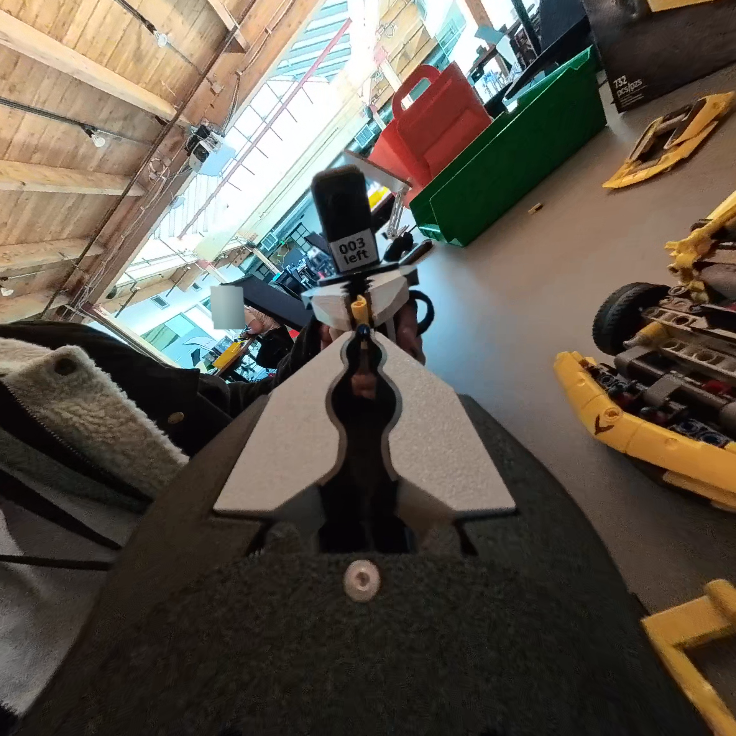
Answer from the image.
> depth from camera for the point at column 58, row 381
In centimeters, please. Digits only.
22.9
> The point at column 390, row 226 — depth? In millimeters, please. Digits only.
1126
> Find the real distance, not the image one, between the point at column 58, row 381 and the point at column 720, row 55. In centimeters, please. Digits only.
71.8
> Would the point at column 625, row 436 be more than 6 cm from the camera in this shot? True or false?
True
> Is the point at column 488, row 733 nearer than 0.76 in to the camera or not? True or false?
False
